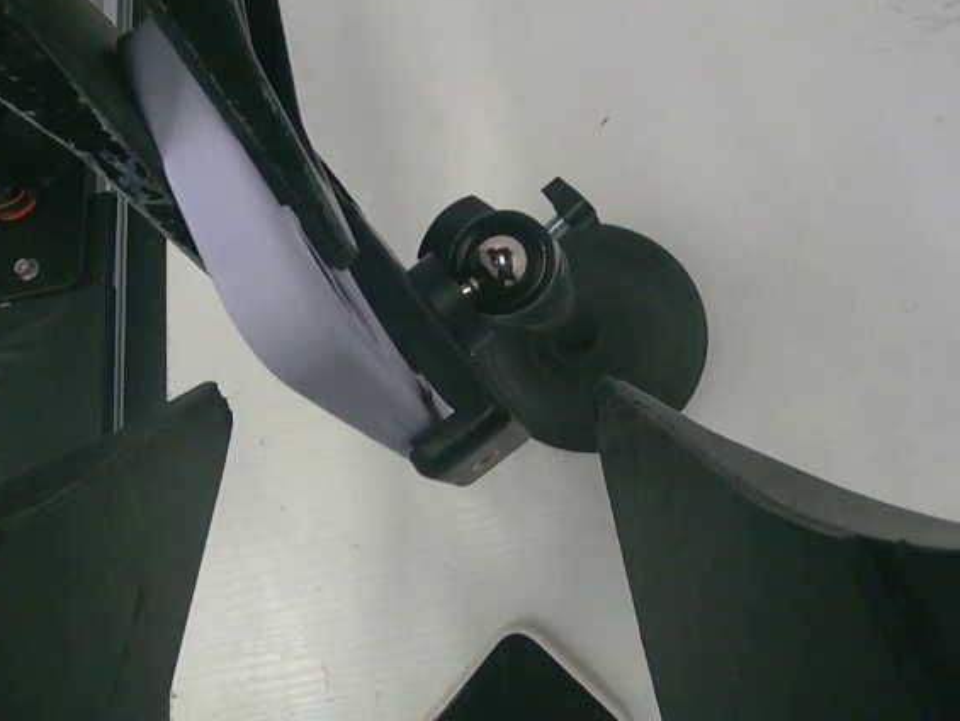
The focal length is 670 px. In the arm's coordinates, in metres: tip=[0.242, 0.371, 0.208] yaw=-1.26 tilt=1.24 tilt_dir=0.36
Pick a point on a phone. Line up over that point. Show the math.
Phone: pixel (520, 686)
Spot straight below the gripper: (412, 400)
Offset right in the picture ≈ 0.019 m
Offset up in the picture ≈ -0.086 m
Picture right, in the arm's axes = (cos(yaw), sin(yaw)) = (cos(-1.26), sin(-1.26)) = (0.306, -0.952)
Picture up, in the arm's axes = (-sin(yaw), cos(yaw)) = (0.952, 0.306)
Move = offset right × picture right + offset up × picture up = 0.019 × (0.306, -0.952) + (-0.086) × (0.952, 0.306) = (-0.076, -0.044) m
Target = tip + move = (0.242, 0.371) + (-0.076, -0.044) = (0.166, 0.327) m
Distance to move = √((-0.076)² + (-0.044)²) = 0.088 m
Lined up before moving (within 0.02 m)? 0.088 ≥ 0.02, so no
